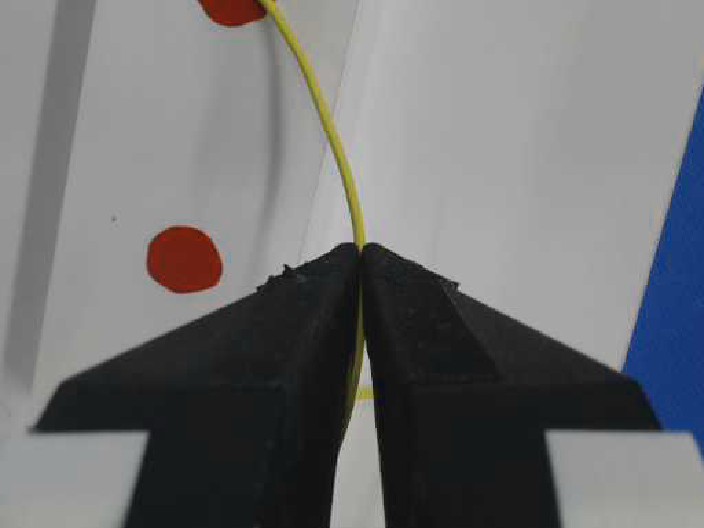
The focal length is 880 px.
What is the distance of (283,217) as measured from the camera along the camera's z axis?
19.1cm

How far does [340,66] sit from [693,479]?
0.14 metres

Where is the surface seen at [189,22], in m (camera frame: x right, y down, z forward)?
(-0.034, -0.050, 0.181)

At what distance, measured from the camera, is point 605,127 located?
0.708ft

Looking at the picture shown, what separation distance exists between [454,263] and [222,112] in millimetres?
72

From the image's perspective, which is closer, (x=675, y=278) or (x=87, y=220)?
(x=87, y=220)

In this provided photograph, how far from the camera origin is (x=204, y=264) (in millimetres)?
191

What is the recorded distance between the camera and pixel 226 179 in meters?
0.19

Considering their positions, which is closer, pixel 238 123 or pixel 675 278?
pixel 238 123

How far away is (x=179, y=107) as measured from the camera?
0.606 ft

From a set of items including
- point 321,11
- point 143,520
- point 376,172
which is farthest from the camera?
point 376,172

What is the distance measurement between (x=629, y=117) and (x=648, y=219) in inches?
1.06

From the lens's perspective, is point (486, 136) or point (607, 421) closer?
point (607, 421)

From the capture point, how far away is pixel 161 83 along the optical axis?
0.18 m

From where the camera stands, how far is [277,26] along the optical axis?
0.599 ft

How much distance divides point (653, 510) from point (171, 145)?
14.3 cm

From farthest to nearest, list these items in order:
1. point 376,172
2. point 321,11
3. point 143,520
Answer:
1. point 376,172
2. point 321,11
3. point 143,520

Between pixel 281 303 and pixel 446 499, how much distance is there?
0.163 ft

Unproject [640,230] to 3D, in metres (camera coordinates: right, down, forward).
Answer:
(0.074, -0.009, 0.224)

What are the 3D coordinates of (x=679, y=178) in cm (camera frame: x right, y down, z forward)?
(8.4, -2.2, 22.5)

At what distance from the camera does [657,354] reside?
0.23 meters

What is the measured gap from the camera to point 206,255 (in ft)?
0.62
